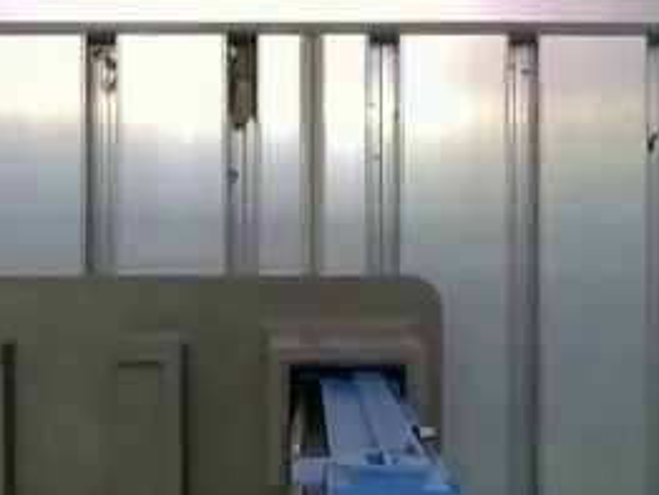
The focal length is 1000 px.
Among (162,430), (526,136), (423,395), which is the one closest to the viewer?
(423,395)

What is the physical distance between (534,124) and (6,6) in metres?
0.154

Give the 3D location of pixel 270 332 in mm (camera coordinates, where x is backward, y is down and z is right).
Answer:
(-259, 22, -15)

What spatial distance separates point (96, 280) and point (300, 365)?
0.216 feet

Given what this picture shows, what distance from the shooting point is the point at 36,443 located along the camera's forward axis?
0.272 meters

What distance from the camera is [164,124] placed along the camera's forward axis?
282 millimetres

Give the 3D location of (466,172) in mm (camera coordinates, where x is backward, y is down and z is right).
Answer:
(-286, -22, 39)

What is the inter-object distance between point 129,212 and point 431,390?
98mm

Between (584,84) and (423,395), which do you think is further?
(584,84)

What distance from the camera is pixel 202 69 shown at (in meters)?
0.282

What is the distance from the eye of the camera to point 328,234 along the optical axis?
284 mm

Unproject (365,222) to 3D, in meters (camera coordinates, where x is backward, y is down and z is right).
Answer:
(-0.285, -0.007, 0.010)

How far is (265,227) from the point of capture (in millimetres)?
284

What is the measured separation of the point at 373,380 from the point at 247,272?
69 mm

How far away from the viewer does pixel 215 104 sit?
0.282 meters

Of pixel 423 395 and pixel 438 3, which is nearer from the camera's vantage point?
pixel 423 395

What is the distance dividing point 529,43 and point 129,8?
11.6 centimetres

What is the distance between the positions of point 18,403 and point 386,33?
0.145 m

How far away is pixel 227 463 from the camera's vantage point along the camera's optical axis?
275 mm

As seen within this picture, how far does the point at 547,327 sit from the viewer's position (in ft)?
0.943

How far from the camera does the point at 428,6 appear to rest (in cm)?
28.3

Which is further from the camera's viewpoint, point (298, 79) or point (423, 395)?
point (298, 79)

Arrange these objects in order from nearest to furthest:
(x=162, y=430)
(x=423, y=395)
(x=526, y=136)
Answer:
(x=423, y=395) → (x=162, y=430) → (x=526, y=136)
